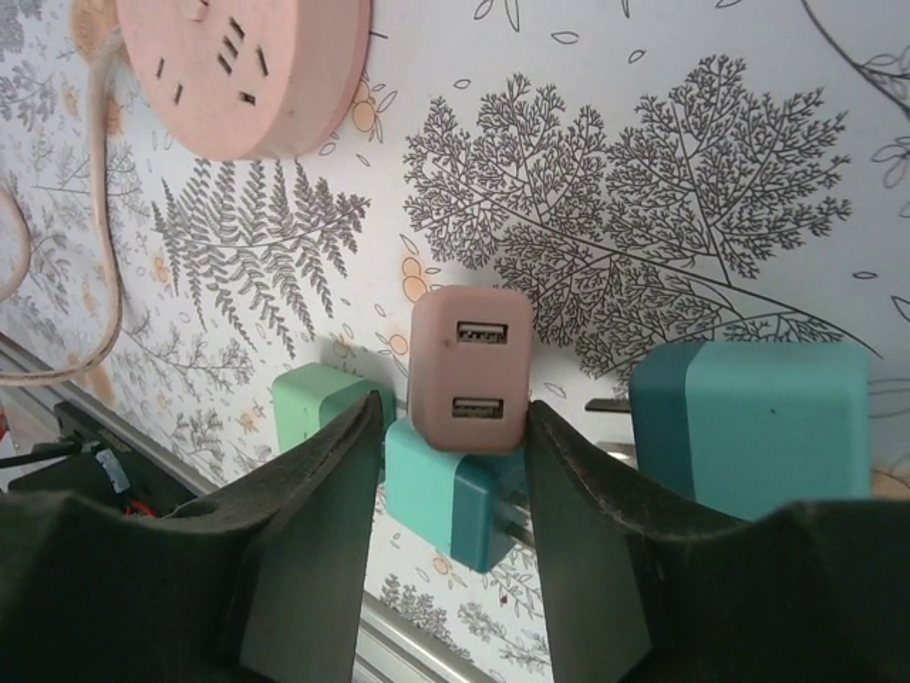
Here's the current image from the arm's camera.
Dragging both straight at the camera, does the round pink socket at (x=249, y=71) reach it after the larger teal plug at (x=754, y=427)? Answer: yes
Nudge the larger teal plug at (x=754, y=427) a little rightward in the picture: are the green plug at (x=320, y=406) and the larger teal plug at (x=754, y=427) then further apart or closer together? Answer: further apart
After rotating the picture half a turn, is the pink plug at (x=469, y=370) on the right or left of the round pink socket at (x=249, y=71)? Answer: left
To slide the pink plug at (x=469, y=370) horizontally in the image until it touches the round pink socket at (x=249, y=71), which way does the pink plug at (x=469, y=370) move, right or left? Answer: left
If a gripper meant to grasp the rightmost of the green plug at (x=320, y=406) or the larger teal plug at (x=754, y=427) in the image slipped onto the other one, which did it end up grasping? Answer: the green plug
